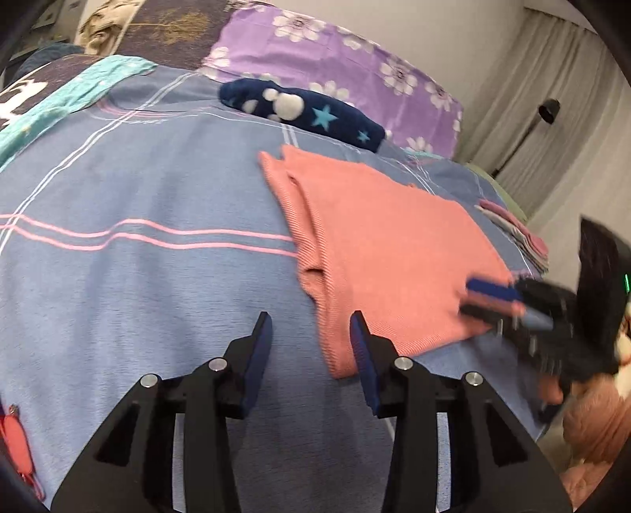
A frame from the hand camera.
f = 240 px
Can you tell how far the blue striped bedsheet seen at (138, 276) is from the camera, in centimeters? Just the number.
11.5
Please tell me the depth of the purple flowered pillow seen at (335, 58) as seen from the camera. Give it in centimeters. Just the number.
83.9
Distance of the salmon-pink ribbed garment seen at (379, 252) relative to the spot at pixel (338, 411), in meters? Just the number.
0.131
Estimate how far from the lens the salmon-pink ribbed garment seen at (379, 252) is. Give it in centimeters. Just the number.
19.8
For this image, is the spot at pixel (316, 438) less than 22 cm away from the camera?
Yep
